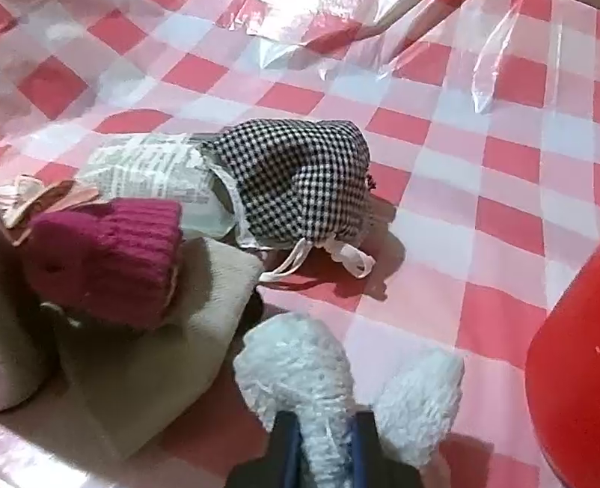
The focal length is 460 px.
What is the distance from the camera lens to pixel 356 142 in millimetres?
258

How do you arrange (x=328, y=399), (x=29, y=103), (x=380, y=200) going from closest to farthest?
1. (x=328, y=399)
2. (x=380, y=200)
3. (x=29, y=103)

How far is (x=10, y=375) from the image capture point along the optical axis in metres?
0.172

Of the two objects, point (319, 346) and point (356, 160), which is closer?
point (319, 346)

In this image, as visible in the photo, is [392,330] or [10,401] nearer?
[10,401]

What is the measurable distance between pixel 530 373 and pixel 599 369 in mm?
58

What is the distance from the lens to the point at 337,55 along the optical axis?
0.492 m

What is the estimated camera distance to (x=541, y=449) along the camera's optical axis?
18.2 cm

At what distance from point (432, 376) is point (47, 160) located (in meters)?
0.363

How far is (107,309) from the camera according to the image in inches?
6.78

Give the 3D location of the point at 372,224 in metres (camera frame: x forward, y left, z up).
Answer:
(0.304, -0.048, 0.014)

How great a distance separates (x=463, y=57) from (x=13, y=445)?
522 mm

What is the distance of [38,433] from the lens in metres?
0.174

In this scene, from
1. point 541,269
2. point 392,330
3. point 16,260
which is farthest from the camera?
point 541,269

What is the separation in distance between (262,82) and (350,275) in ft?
0.981

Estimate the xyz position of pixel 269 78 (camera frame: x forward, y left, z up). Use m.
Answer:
(0.485, 0.034, 0.183)

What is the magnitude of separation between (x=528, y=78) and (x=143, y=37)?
1.419ft

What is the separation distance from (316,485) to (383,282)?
0.564ft

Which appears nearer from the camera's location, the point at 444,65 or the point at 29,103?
the point at 29,103

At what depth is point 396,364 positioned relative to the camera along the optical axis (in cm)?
21.9

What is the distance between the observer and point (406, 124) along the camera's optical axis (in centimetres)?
43.5

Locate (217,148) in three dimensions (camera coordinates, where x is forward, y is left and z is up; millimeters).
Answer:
(246, 45, 53)

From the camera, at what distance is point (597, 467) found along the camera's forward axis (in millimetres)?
146
